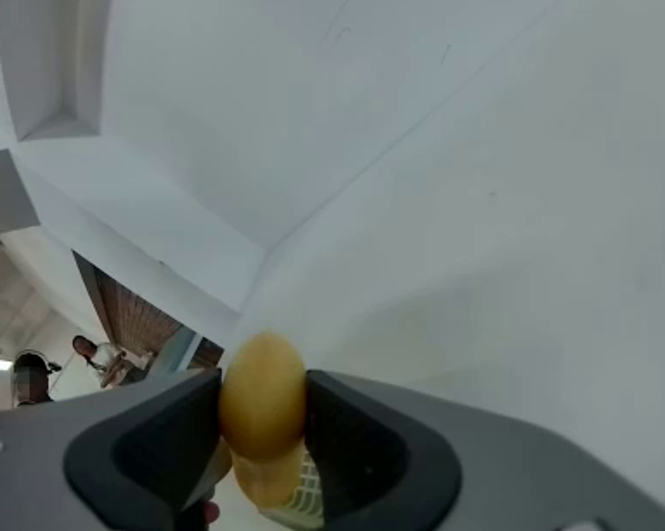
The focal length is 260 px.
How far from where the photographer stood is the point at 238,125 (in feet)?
1.404

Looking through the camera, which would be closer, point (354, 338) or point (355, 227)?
point (354, 338)

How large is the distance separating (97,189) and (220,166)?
0.304 m

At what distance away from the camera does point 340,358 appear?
25.2 cm

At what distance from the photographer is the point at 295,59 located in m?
0.332

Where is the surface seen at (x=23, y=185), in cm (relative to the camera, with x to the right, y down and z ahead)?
(-85.3, -21.6, 38.8)

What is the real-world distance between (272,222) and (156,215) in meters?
0.282

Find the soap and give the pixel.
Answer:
(265, 396)

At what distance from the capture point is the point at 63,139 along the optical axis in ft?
1.264

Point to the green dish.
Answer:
(302, 495)

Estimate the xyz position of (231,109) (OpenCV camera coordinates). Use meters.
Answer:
(-0.173, -0.287, 0.404)

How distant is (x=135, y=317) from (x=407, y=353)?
2431 millimetres

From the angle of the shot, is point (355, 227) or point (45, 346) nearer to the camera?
point (355, 227)

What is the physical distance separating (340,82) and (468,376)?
404 millimetres

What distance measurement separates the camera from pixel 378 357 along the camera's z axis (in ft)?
0.722

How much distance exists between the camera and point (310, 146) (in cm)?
44.7

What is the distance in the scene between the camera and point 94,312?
1.743 m

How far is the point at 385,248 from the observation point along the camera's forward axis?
11.86 inches

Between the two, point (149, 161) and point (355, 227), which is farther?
point (149, 161)
